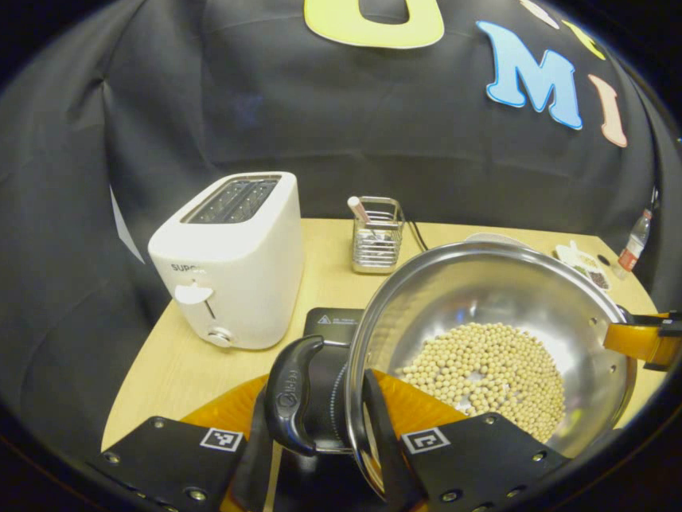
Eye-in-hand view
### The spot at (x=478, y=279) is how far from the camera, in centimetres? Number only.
22.8

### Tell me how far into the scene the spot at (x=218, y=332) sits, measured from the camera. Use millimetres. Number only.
264

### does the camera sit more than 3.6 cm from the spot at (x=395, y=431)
Yes

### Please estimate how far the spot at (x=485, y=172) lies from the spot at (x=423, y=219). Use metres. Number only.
0.217

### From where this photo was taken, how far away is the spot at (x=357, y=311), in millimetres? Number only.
284

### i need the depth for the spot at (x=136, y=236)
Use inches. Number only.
22.8

